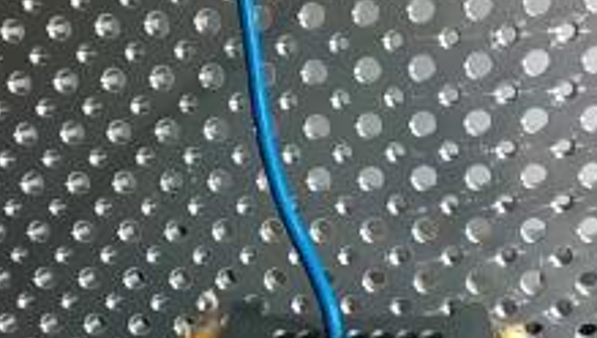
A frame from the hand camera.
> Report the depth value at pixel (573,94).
about 29.0 cm
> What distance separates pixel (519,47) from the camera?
about 29.0 cm
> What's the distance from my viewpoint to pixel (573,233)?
about 29.5 cm
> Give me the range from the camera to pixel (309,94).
about 31.1 cm
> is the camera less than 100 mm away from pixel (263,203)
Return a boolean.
false
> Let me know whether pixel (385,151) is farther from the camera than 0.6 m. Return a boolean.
false
